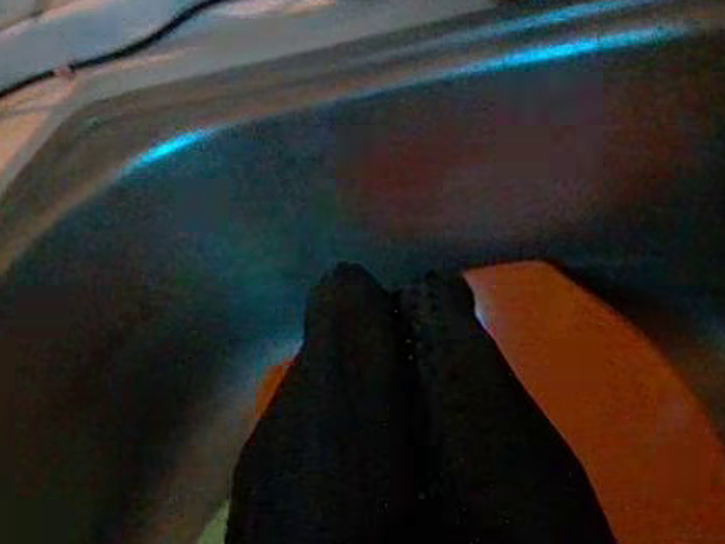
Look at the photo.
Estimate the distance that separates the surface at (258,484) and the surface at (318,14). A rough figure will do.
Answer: ~32 centimeters.
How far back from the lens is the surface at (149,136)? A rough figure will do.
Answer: ~33 centimeters.
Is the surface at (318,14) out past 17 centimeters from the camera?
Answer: Yes.
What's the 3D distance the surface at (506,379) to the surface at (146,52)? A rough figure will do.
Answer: ~39 centimeters.
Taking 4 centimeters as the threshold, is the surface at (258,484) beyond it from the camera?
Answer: Yes.
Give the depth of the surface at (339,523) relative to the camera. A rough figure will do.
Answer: ~6 centimeters.
